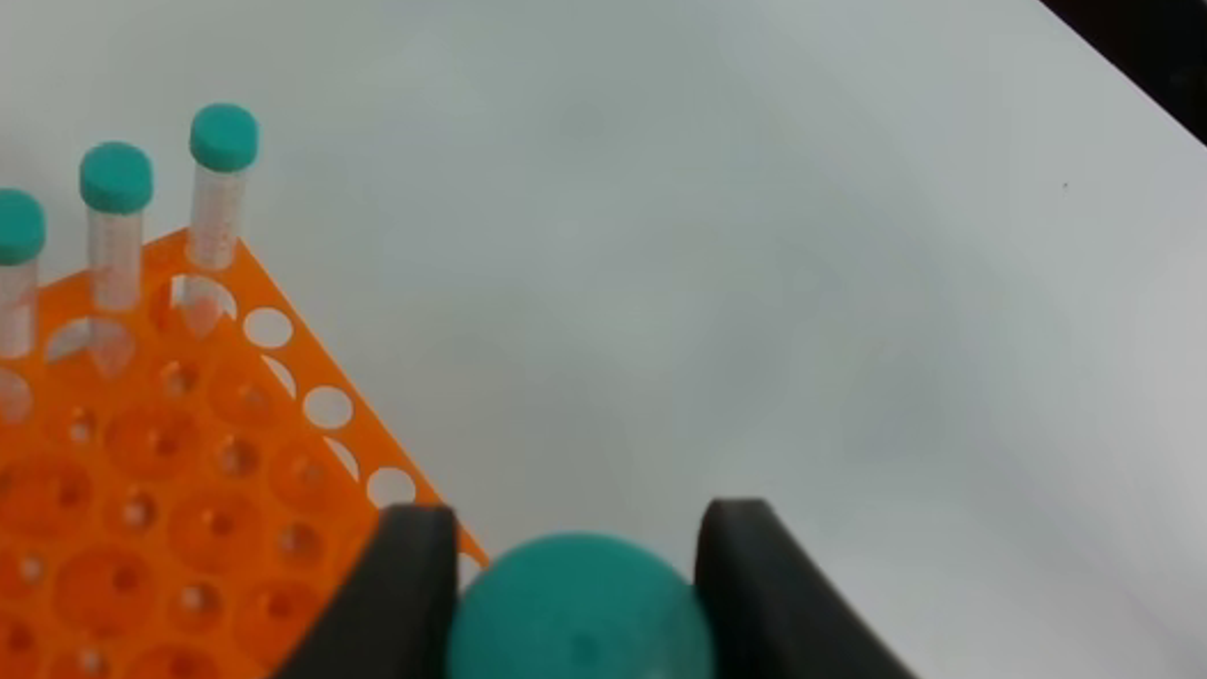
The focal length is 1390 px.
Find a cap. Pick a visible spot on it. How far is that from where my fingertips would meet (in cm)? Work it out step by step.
Where the fingertips would meet: pixel (575, 598), depth ≈ 12.4 cm
Cap: pixel (579, 668), depth ≈ 9.8 cm
Ahead = object depth - fingertip depth = 9.8 - 12.4 = -2.6 cm
Right of the fingertips ≈ 0.0 cm
Down from the fingertips ≈ -0.1 cm
Total distance = √(ahead² + right² + down²) = √((-2.6)² + 0.0² + (-0.1)²) = 2.6 cm
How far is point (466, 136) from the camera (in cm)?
57.0
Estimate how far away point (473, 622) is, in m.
0.103
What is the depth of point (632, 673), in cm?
9.9
